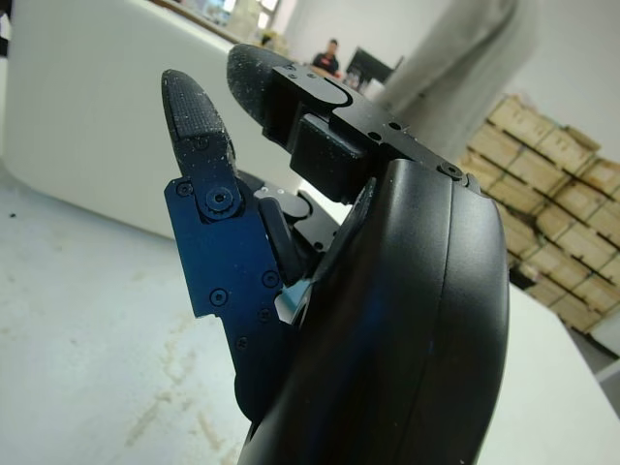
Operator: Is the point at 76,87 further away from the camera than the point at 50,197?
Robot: no
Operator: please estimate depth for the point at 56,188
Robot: about 0.216 m
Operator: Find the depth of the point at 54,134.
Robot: about 0.194 m
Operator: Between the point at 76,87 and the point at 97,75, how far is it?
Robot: about 0.017 m
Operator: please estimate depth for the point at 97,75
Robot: about 0.176 m
